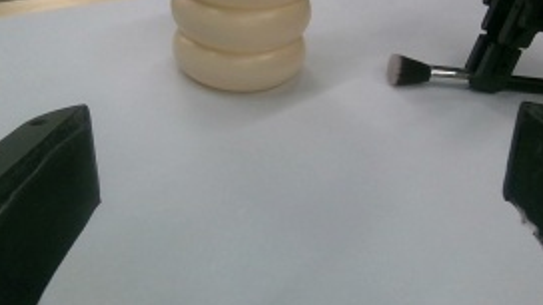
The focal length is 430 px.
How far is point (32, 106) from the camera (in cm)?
28.6
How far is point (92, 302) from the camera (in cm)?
17.8
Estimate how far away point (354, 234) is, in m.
0.215
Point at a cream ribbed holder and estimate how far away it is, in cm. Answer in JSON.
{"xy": [240, 4], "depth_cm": 27.3}
